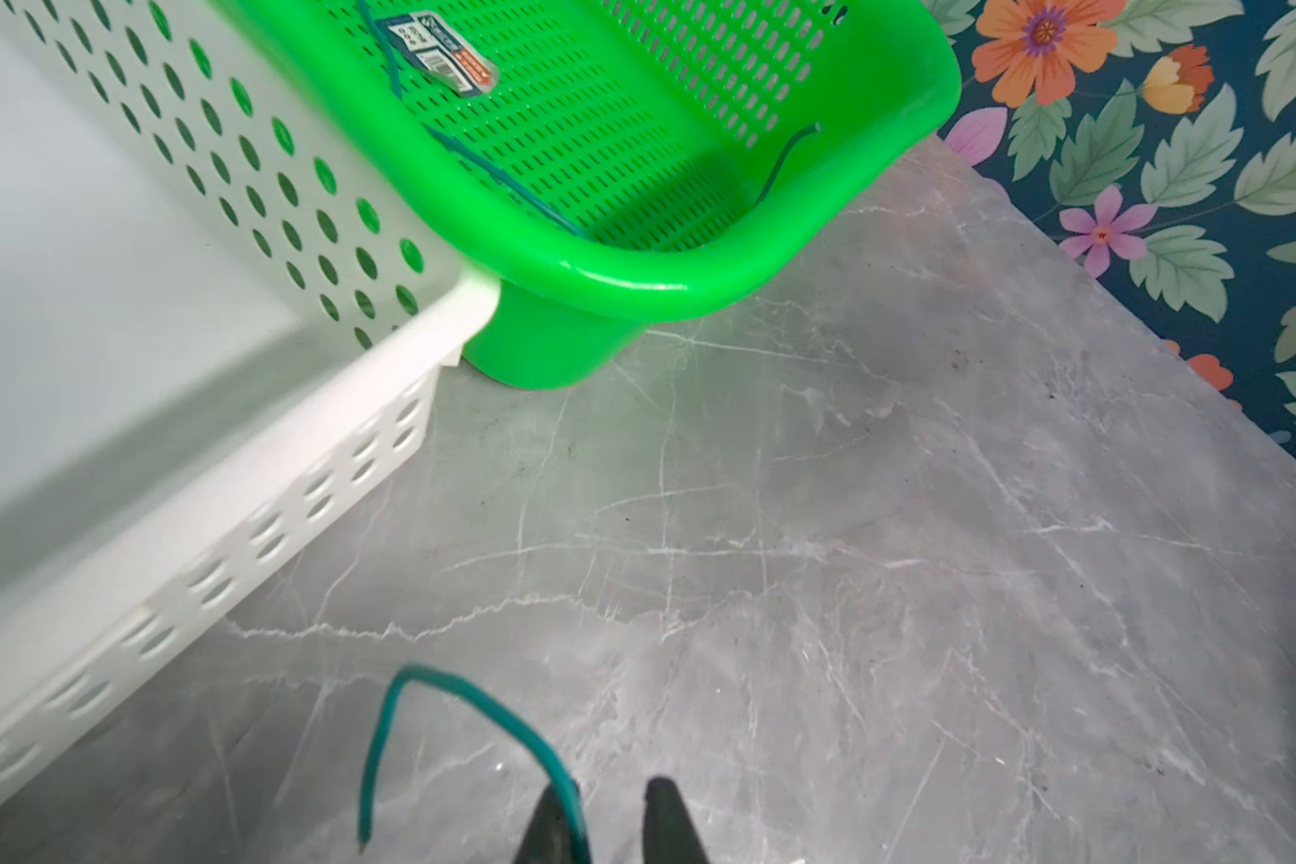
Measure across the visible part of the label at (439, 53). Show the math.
Actual span ≈ 5.8 cm
Opposite edges: (398, 15), (484, 94)
Span in the image = √((484 - 398)² + (94 - 15)²) = 117 px
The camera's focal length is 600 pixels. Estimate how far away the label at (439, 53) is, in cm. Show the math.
Depth = focal length · actual span / span in the image = 600 · 5.8 / 117 = 29.7 cm
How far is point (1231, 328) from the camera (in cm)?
45.5
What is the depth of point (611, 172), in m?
0.300
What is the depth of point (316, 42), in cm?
13.2
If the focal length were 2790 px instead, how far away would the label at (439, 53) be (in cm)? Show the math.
Depth = focal length · actual span / span in the image = 2790 · 5.8 / 117 = 138.3 cm
